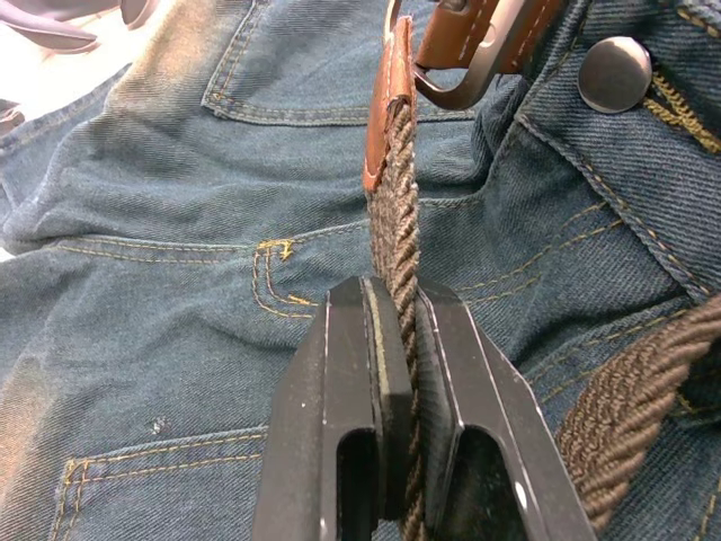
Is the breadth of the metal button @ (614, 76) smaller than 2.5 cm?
Yes.
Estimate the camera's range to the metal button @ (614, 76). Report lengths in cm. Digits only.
9.5
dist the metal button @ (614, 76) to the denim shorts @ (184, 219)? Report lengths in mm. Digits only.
175
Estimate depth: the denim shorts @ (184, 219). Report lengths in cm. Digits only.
20.5
